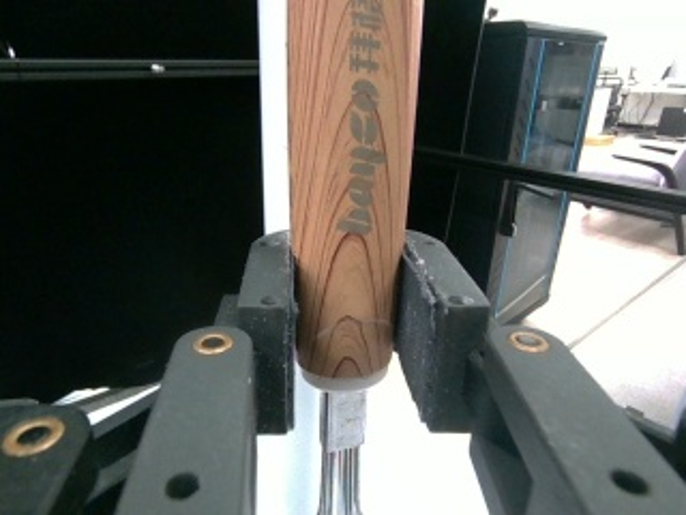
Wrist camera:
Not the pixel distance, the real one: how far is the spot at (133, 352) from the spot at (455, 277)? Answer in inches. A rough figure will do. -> 51 in
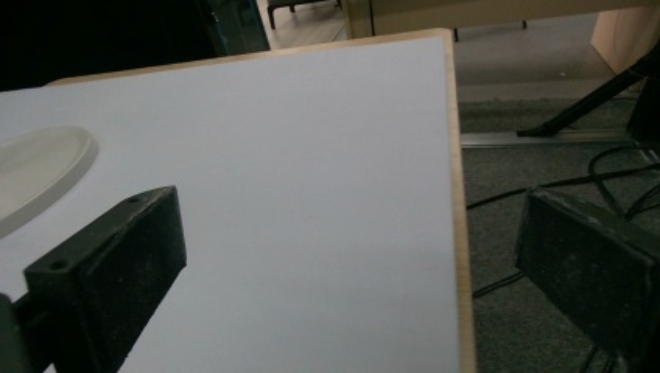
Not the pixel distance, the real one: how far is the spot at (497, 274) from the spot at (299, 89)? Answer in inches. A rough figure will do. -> 36 in
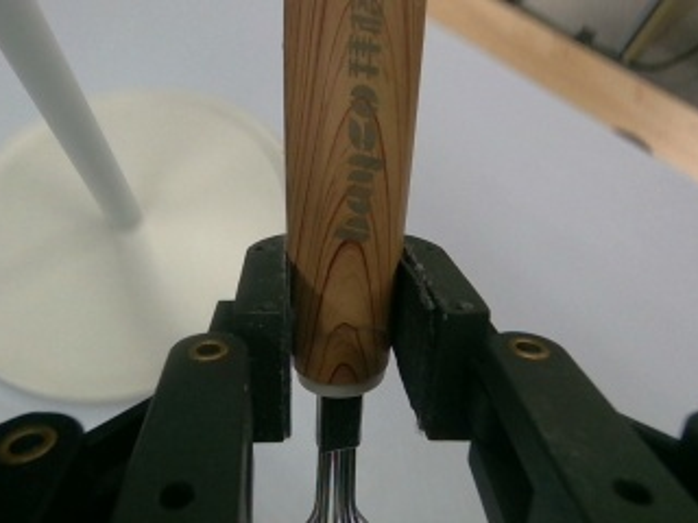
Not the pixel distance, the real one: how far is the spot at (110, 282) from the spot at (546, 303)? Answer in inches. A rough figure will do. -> 9 in
